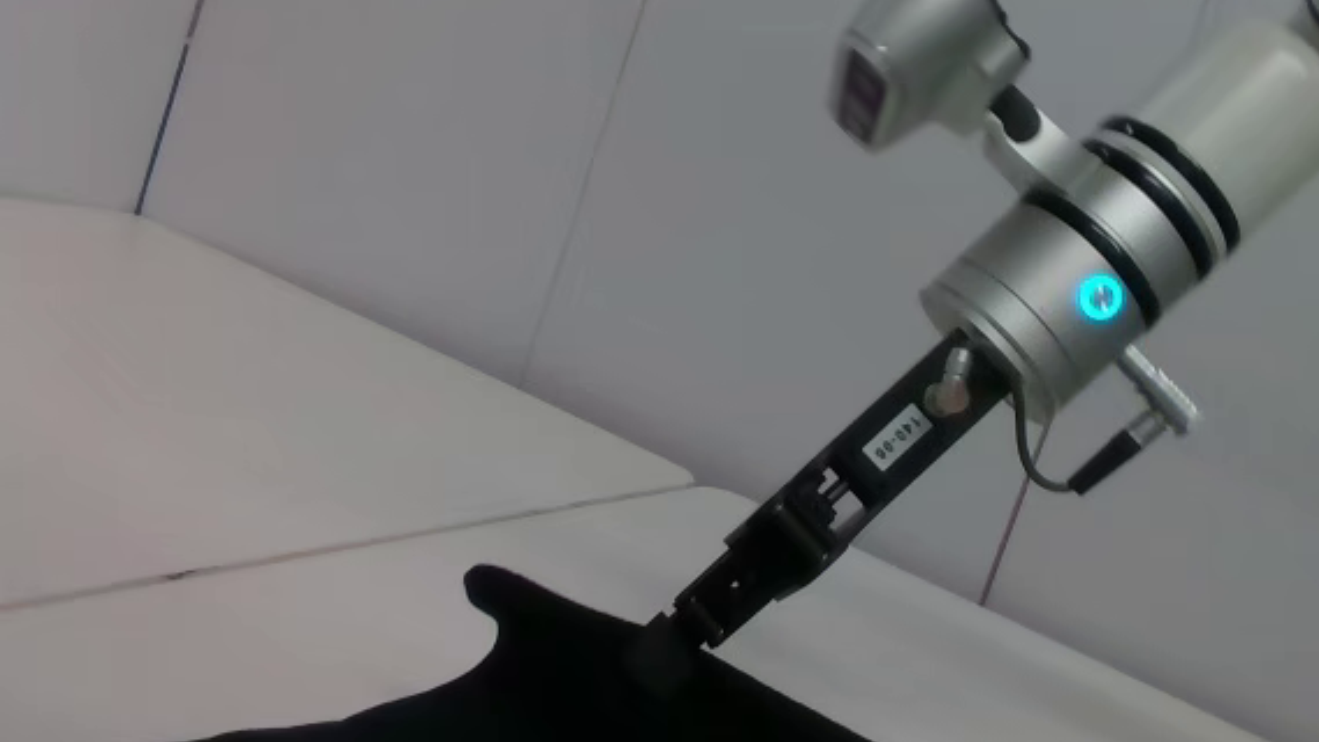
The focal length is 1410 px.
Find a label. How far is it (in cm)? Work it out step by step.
Pixel: (898, 437)
Endpoints: (872, 462), (921, 413)
Size in pixels = √((921 - 872)² + (462 - 413)²) = 69 px
True size ≈ 2.5 cm
Distance from the camera = focal length · true size / size in pixels = 1410 · 2.5 / 69 = 51.1 cm
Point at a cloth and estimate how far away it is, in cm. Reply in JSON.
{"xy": [548, 733], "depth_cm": 50.0}
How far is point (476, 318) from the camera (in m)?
1.061
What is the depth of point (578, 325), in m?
1.027
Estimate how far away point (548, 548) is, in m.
0.711
